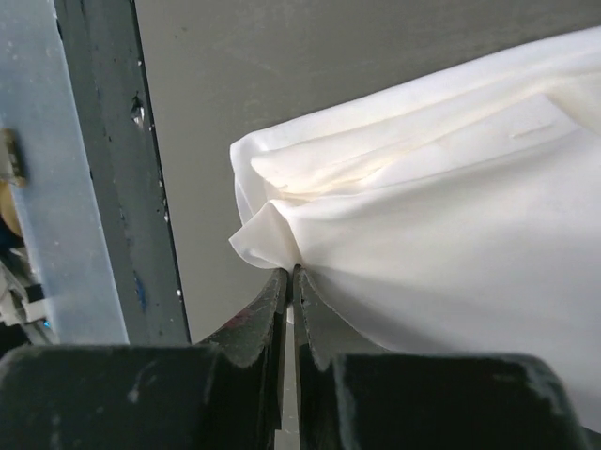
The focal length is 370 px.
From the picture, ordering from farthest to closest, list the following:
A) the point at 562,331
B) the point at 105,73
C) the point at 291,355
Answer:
the point at 105,73, the point at 291,355, the point at 562,331

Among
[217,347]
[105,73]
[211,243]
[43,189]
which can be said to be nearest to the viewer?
[217,347]

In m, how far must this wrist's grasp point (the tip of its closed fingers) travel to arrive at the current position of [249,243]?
0.022

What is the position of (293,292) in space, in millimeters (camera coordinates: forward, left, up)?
(128, 2, -22)

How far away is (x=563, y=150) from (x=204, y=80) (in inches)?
5.96

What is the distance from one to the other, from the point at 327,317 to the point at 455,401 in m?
0.064

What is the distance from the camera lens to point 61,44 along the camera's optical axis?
28.2cm

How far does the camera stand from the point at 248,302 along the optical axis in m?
0.195

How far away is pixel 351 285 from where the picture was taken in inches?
5.25

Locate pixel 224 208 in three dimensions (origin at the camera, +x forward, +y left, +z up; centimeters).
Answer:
(19.0, 3.9, 1.0)

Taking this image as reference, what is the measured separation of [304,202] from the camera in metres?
0.138

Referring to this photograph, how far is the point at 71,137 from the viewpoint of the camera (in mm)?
317

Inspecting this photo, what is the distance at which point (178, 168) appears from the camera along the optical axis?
21.3cm

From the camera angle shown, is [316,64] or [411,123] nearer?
[411,123]

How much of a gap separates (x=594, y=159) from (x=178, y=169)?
19.2cm

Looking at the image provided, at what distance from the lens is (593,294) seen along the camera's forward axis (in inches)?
3.35

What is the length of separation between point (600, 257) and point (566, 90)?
3.8 centimetres

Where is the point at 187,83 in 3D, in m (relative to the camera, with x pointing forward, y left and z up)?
(0.186, 0.058, 0.074)

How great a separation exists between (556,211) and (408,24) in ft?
0.207

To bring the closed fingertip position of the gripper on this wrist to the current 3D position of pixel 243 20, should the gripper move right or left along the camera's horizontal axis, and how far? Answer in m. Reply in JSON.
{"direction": "left", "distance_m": 0.019}

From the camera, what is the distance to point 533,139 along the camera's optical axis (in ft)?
0.275

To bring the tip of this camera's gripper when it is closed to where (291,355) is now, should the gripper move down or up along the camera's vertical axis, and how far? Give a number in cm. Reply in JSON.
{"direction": "down", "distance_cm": 4.2}

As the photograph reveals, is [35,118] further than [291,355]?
Yes

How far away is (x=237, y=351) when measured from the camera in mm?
71

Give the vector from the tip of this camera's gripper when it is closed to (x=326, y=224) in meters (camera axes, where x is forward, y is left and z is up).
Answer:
(-0.016, -0.013, 0.021)

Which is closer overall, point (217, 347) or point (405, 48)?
point (217, 347)
